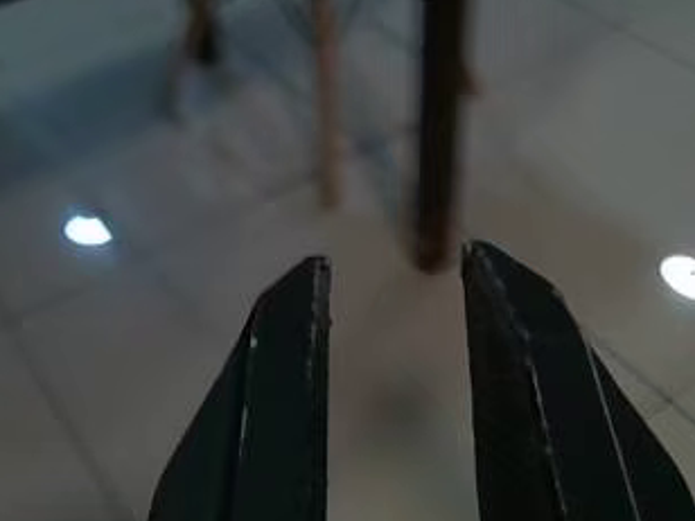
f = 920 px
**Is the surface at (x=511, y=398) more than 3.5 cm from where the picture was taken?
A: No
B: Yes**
B

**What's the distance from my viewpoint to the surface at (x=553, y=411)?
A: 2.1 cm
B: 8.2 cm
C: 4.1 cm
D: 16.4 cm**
B

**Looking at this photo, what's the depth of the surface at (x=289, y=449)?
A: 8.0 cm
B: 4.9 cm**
A

